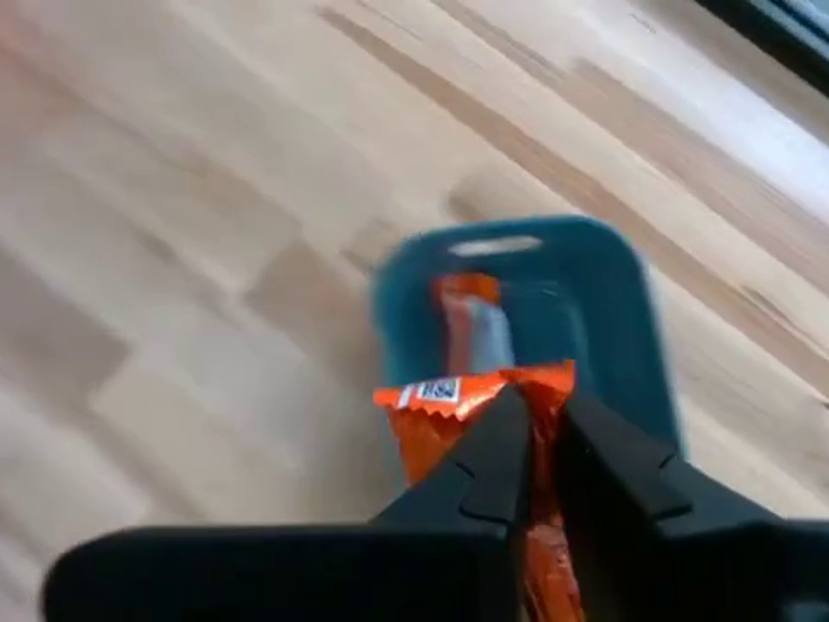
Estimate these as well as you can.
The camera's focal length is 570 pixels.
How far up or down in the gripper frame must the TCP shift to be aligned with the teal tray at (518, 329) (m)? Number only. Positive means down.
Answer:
0.04
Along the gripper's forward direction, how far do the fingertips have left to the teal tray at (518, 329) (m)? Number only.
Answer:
0.14
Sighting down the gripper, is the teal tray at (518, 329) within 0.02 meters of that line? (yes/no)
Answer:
No
